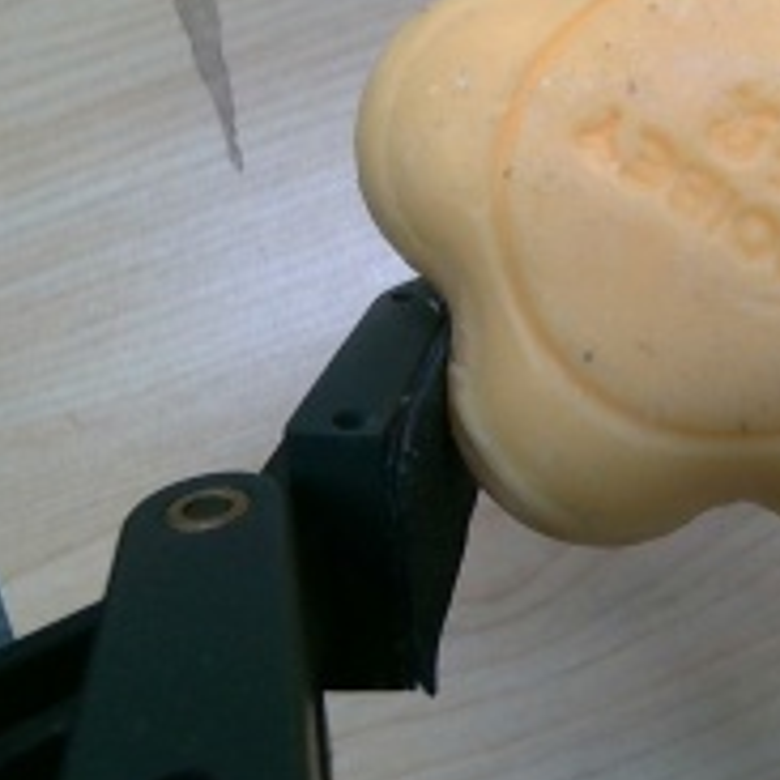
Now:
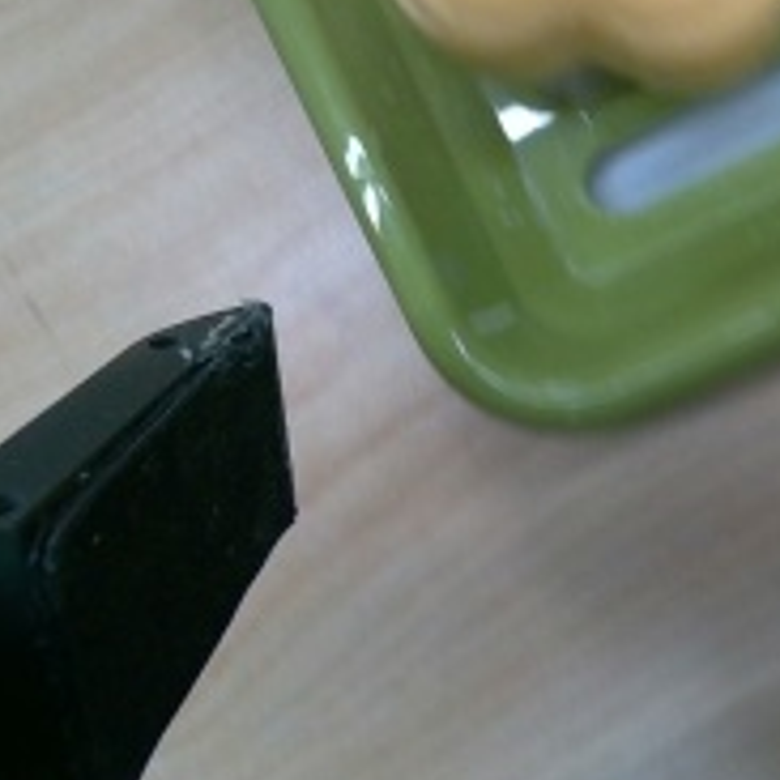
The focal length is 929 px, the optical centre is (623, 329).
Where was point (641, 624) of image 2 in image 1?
out of view
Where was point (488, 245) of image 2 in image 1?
out of view
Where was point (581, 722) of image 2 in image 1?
out of view
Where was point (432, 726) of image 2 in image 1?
[777, 630]
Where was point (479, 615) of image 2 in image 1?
out of view
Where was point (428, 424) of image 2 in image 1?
out of view
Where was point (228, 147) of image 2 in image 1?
hidden
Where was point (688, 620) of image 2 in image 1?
out of view
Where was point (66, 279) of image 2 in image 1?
hidden
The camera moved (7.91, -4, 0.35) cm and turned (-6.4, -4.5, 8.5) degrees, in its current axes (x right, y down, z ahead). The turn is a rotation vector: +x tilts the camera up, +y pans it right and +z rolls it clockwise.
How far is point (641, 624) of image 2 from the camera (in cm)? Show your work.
Match in image 1: out of view, so can't triangulate
Depth by eye ~ 15.2 cm
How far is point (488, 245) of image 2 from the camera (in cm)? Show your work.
Match in image 1: out of view, so can't triangulate
Depth by eye ~ 12.8 cm
